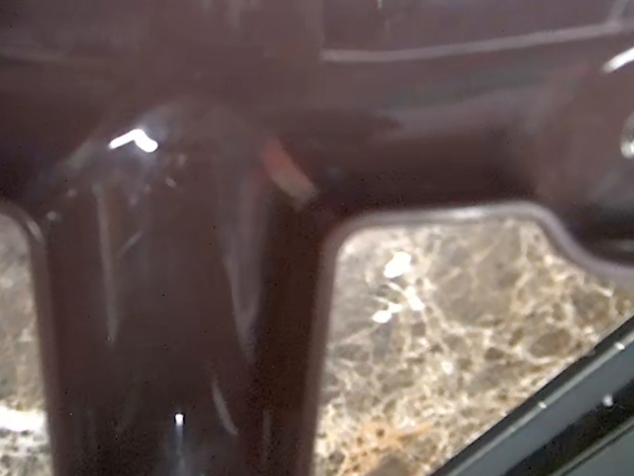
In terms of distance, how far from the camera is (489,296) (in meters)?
0.136

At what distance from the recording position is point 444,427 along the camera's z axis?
0.509 ft

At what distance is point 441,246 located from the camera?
129 mm

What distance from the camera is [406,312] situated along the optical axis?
13.7 centimetres

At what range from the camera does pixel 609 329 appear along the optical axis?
0.468ft

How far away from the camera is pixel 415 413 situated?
15.3 centimetres

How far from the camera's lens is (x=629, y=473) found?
0.541 ft
